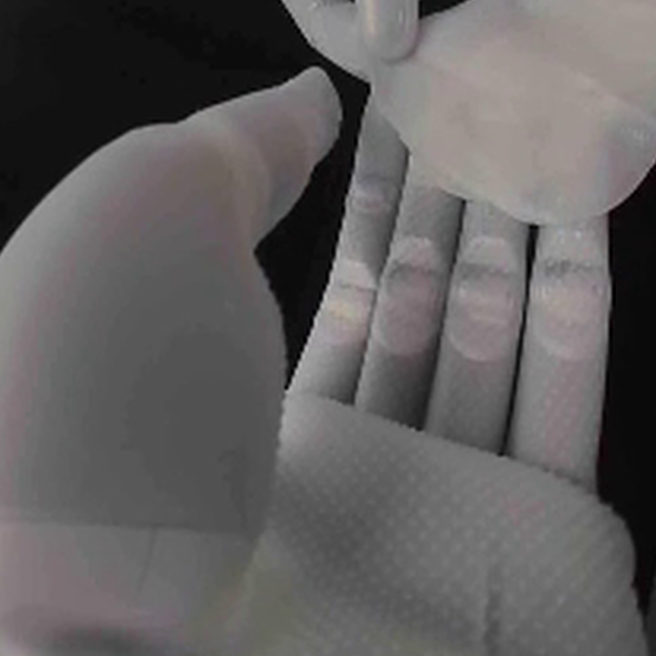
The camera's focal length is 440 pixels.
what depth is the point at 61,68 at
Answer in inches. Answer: around 27.4in
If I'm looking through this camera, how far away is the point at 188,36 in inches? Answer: around 26.7in
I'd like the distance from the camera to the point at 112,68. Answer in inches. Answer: around 27.0in
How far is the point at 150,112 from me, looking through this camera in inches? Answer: around 26.2in
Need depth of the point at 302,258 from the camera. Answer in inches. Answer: around 24.4in
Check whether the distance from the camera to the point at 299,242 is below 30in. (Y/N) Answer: Y
